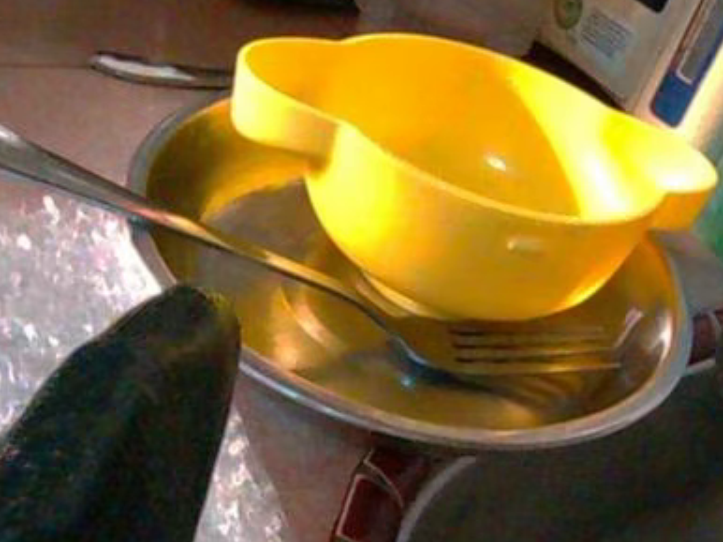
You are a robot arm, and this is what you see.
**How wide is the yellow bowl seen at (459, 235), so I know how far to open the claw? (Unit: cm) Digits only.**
11.5

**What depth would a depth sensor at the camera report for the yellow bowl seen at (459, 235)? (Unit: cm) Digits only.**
18.6

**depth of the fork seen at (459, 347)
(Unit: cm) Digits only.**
21.6

